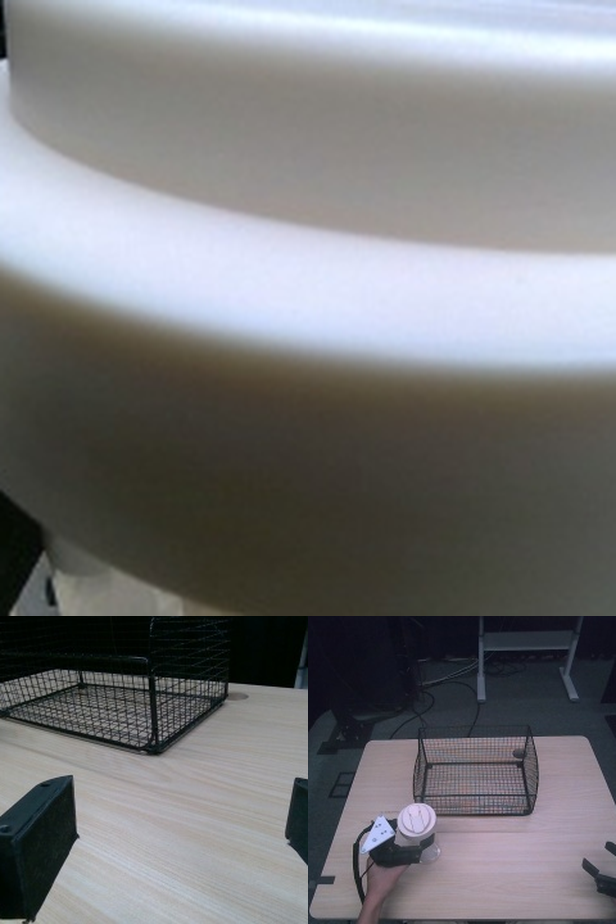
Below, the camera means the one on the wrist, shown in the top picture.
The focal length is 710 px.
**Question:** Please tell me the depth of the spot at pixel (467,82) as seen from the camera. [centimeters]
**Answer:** Depth: 4.8 cm.

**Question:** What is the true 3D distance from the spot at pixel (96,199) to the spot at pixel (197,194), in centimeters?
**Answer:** My estimate is 0.8 cm.

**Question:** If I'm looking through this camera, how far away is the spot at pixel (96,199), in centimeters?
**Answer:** Estimated at 5.5 cm.

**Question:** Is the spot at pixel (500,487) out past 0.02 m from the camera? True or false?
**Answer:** true

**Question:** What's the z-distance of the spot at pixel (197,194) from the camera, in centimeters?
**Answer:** The spot at pixel (197,194) sits about 5.4 cm away.

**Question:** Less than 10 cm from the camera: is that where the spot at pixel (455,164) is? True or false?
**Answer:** true

